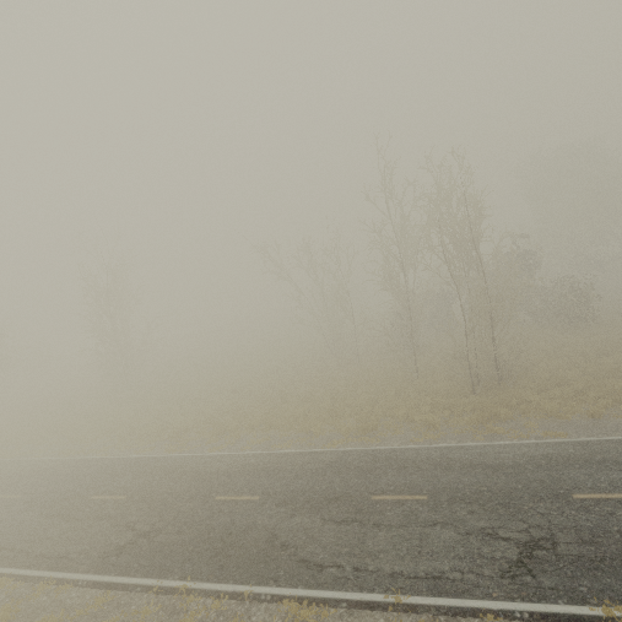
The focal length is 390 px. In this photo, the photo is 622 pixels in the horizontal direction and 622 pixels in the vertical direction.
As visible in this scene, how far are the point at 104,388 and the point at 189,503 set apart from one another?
27058mm

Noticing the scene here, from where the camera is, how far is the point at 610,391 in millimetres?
16957

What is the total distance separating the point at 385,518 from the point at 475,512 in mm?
2581

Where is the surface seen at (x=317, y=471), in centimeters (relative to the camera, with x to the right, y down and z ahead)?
(28, 621, 1497)

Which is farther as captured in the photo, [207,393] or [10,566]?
[207,393]

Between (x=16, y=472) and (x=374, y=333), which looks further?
(x=374, y=333)

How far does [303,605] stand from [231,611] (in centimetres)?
183

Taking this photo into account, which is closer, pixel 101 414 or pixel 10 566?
pixel 10 566

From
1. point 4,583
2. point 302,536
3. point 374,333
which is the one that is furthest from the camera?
point 374,333

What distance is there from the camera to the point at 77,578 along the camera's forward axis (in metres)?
11.8

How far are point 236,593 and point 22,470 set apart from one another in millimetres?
16992

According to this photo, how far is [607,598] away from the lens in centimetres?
772

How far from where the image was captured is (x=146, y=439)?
879 inches

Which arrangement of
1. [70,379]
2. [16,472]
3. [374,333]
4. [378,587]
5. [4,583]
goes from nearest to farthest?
[378,587], [4,583], [16,472], [374,333], [70,379]

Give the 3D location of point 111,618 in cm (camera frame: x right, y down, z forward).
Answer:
(-510, 794, 1024)

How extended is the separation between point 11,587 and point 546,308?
34.6 metres

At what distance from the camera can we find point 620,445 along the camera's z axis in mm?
12773

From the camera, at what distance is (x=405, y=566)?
9618 millimetres

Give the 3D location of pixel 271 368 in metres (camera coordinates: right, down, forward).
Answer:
(-3.18, 4.90, 32.90)
